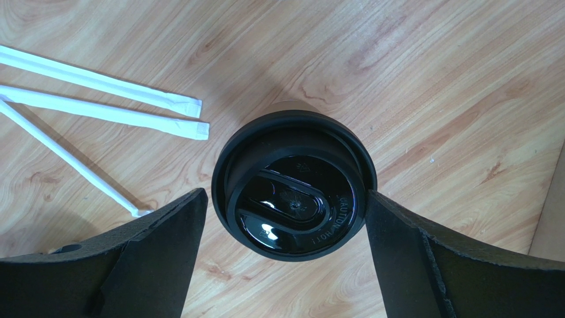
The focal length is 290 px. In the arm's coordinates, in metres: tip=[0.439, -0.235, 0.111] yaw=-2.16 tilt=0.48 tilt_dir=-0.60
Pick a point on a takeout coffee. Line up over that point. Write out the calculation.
Takeout coffee: pixel (291, 192)
Going straight down, the gripper lands at: (285, 198)
Offset right in the image ~ 0.004 m
Offset up in the image ~ 0.007 m
Image right, in the arm's axes = (cos(yaw), sin(yaw)) = (cos(-2.16), sin(-2.16)) = (-0.556, -0.831)
Image up, in the arm's axes = (-sin(yaw), cos(yaw)) = (0.831, -0.556)
Move = offset right * image right + offset up * image up = 0.004 * (-0.556, -0.831) + 0.007 * (0.831, -0.556) = (0.004, -0.007) m
Target = tip + move = (0.439, -0.235) + (0.004, -0.007) = (0.443, -0.242) m
Distance to move = sqrt(0.004**2 + (-0.007)**2) = 0.008 m
Lined up before the move (within 0.02 m)? 0.008 < 0.02, so yes
